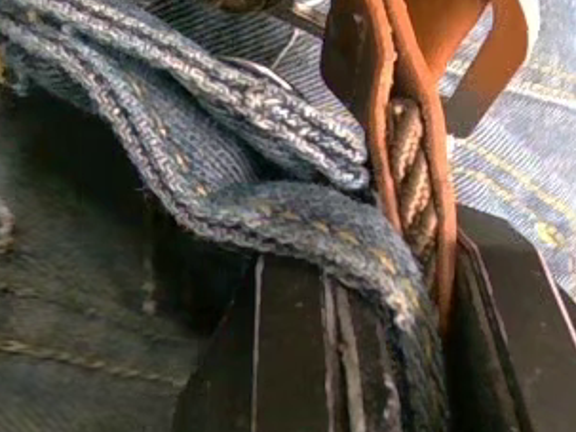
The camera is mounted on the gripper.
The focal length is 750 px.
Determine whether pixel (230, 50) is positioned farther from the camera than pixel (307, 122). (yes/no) yes
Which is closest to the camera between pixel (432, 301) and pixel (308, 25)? The nearer one is pixel (432, 301).
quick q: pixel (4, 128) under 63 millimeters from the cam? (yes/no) no
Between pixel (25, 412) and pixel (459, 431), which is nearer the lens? Pixel (459, 431) is closest.
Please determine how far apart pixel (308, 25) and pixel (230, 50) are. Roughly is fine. Approximately 13 millimeters.
